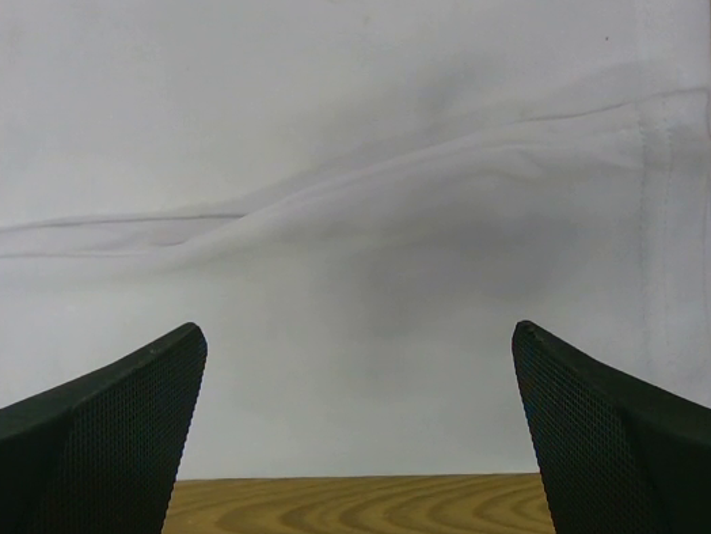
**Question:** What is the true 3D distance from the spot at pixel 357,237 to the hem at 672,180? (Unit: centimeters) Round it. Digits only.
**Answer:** 11

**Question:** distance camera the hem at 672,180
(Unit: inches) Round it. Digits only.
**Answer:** 6

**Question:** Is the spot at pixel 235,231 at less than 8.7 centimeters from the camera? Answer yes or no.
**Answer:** no

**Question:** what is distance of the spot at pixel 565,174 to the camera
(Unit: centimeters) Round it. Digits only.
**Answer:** 17

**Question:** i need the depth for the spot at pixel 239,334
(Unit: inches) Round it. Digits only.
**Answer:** 9

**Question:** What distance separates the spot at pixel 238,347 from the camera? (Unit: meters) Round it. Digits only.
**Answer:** 0.23

